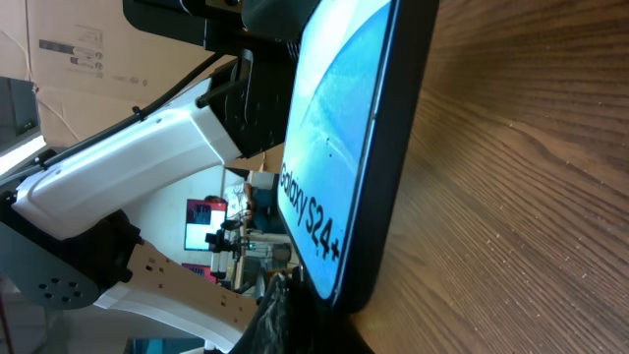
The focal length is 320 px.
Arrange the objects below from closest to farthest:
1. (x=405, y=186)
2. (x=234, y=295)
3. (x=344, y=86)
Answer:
(x=344, y=86)
(x=405, y=186)
(x=234, y=295)

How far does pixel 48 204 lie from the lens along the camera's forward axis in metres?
0.259

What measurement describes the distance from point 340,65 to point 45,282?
34.5cm

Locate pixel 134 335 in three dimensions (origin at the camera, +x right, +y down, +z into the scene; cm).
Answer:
(-201.5, 181.7, 358.7)

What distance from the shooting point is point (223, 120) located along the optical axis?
23.1cm

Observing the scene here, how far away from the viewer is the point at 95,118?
0.773m

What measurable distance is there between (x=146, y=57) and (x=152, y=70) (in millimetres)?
31

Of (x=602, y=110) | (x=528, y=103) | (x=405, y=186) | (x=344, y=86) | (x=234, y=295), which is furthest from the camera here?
(x=234, y=295)

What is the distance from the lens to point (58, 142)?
761 mm

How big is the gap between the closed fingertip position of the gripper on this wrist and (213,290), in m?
0.342

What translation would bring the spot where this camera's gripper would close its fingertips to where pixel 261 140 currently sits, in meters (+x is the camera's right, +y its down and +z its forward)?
(-0.037, -0.062, 0.146)

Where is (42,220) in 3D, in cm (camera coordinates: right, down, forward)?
(-22.4, 3.8, 26.3)

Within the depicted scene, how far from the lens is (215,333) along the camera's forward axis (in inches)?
15.09

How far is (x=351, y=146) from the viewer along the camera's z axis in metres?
0.063

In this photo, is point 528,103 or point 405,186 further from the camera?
point 405,186

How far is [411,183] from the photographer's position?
1.240 feet

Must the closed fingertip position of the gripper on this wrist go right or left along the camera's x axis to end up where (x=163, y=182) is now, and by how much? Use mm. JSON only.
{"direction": "left", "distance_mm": 122}

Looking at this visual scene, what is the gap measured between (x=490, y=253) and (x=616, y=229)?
89mm

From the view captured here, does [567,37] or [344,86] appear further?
[567,37]

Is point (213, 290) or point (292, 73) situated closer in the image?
point (292, 73)

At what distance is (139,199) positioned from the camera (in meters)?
0.272

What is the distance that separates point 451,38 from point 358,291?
35.2 cm

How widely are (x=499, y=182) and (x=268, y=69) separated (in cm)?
20.1

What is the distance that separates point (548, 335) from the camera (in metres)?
0.205

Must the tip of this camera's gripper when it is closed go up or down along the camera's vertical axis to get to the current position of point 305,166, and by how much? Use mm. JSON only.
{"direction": "up", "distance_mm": 37}

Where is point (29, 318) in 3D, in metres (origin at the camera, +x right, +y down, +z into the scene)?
(-2.844, 1.437, 3.195)

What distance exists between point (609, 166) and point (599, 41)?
8.0cm
